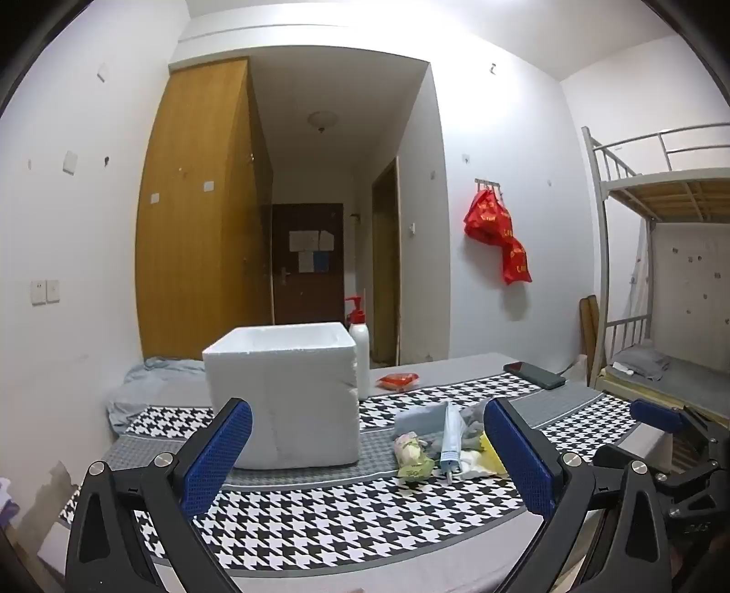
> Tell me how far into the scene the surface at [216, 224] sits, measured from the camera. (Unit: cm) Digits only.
131.5
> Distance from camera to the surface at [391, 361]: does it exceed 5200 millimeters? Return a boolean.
false
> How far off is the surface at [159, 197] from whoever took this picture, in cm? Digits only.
119.3
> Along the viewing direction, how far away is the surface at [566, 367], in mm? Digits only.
1918
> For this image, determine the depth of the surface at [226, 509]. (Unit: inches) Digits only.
8.9
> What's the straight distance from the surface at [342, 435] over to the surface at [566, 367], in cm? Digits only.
236.2
